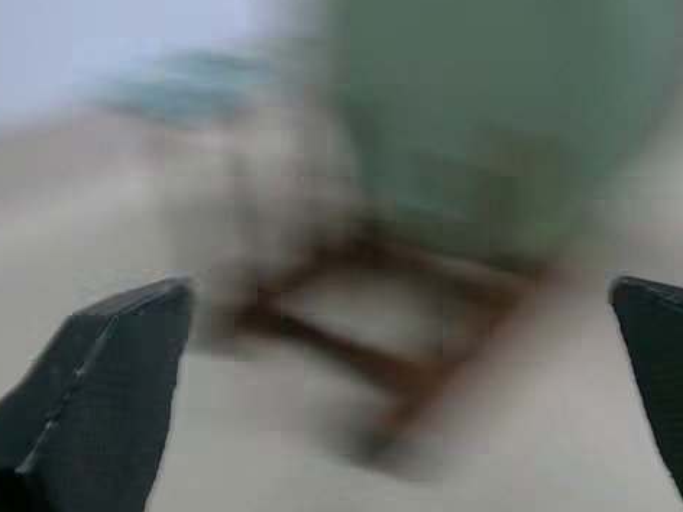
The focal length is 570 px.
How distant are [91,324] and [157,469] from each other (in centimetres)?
2.6

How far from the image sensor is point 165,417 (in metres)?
0.090

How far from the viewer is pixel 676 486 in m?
0.082

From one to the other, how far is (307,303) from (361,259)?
0.045m

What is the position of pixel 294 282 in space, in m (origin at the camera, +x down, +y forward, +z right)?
(0.013, 0.286, -0.023)

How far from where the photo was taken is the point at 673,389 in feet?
0.268

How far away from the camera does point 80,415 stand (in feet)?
0.210

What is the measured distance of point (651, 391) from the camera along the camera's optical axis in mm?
88

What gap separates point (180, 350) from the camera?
0.098 m

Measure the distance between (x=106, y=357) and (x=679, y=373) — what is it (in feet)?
0.255

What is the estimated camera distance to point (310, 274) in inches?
11.71

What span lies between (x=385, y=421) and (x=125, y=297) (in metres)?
0.150

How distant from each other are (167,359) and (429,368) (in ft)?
0.542

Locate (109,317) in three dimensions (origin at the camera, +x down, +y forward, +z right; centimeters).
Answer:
(0.8, 7.5, -3.0)

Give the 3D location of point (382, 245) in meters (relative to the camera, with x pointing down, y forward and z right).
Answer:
(-0.006, 0.315, 0.023)

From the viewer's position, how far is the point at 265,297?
27.8 centimetres

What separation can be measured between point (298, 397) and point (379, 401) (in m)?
0.033

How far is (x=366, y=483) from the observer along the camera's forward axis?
0.639 ft
